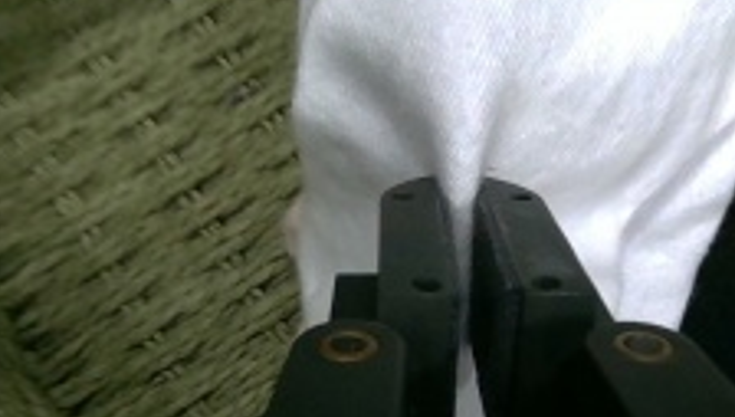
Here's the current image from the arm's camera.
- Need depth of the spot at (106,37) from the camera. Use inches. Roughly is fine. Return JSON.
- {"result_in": 7}
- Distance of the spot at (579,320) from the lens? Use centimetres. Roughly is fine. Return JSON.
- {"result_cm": 8}
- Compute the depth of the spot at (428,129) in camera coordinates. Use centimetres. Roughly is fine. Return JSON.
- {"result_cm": 11}
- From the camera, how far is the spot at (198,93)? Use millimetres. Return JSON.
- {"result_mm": 178}
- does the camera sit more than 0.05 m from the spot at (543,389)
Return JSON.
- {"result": true}
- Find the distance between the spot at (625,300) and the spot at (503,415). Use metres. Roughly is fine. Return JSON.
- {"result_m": 0.06}
